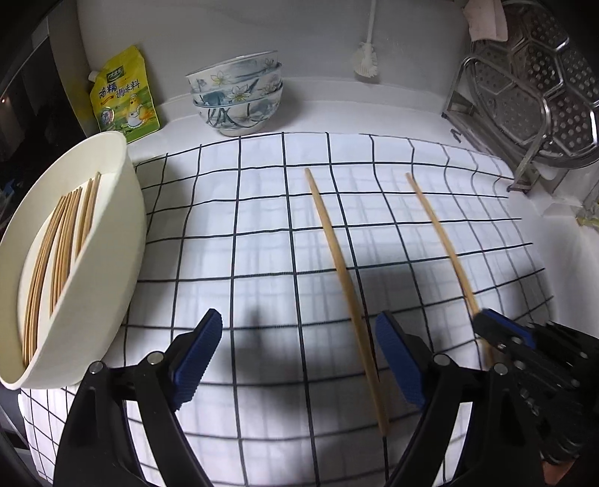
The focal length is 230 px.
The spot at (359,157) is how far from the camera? 0.222 metres
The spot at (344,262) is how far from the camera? 0.171 metres
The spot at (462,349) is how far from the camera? 0.134 metres
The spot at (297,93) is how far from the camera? 0.315 metres
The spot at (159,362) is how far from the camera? 0.066 metres
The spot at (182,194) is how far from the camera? 0.207 metres
